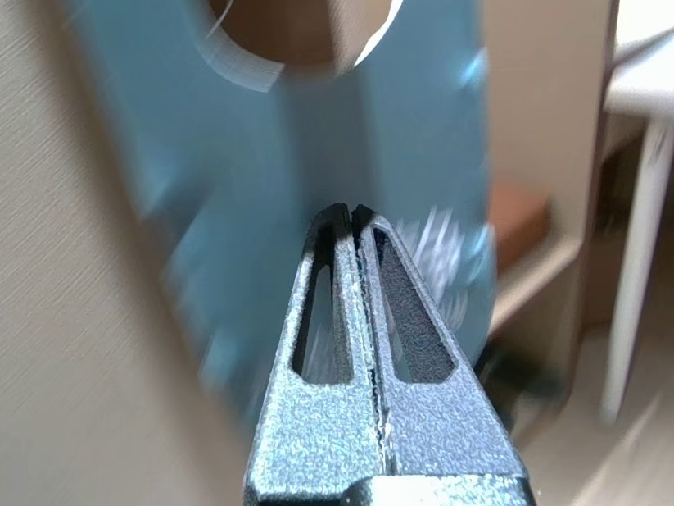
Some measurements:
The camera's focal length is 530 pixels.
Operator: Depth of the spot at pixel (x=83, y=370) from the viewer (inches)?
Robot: It's 6.4 in away.
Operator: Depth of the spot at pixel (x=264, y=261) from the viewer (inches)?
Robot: It's 4.7 in away.
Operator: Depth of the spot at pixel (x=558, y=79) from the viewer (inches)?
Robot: It's 31.1 in away.
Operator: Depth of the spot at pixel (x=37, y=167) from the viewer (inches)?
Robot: It's 5.2 in away.
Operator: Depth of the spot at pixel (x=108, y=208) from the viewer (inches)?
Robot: It's 5.8 in away.
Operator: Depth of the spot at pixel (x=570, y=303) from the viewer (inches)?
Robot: It's 40.0 in away.
